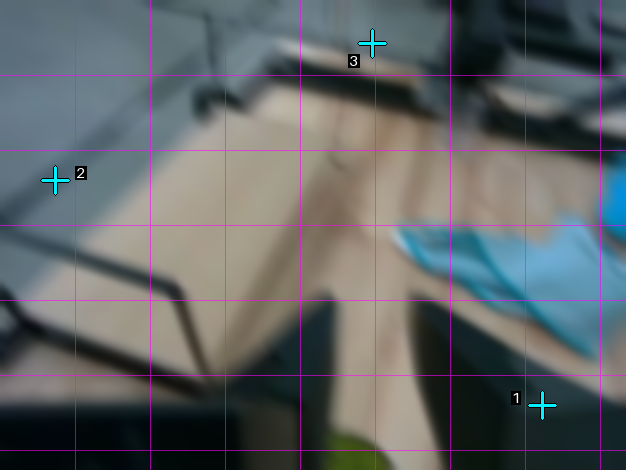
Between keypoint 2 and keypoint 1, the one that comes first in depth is keypoint 1.
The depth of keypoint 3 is 119.0 in.
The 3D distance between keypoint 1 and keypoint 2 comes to 94.4 in.
